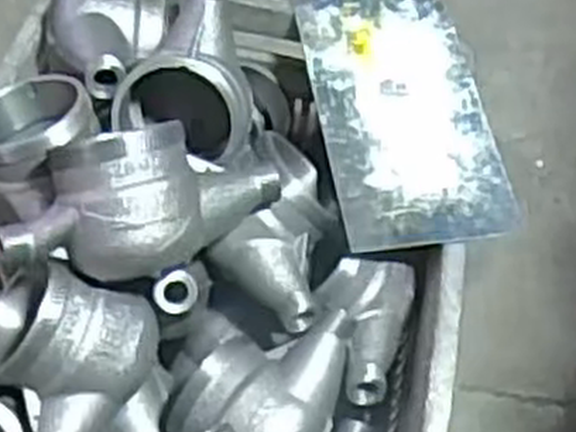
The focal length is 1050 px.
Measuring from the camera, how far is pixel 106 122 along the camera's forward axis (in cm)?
73.8

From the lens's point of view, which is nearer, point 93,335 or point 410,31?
point 93,335

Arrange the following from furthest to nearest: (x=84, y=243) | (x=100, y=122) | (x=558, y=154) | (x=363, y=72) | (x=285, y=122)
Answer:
(x=558, y=154)
(x=285, y=122)
(x=363, y=72)
(x=100, y=122)
(x=84, y=243)

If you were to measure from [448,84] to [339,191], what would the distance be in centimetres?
14.1

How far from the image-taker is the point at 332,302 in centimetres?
73.7

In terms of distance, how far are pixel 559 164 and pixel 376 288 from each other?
1.752 ft

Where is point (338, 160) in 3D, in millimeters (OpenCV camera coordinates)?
(37, -41, 766)

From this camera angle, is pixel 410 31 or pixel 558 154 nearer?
pixel 410 31

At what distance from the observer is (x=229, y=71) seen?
2.411 ft

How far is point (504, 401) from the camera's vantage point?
3.268 ft

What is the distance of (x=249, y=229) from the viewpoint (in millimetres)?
725

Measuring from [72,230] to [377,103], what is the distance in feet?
0.88

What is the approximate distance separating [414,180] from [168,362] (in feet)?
0.77

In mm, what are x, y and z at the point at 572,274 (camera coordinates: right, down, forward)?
(305, 63, 1101)

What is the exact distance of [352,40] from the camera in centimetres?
84.2

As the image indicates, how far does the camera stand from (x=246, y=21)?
2.876 ft

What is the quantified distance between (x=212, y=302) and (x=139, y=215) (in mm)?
172

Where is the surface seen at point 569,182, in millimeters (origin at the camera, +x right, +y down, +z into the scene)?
(324, -38, 1185)

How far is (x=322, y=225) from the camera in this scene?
29.09 inches

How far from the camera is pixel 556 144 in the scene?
121.7 cm

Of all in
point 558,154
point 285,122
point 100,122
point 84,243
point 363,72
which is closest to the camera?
point 84,243

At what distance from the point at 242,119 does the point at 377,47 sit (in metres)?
0.17
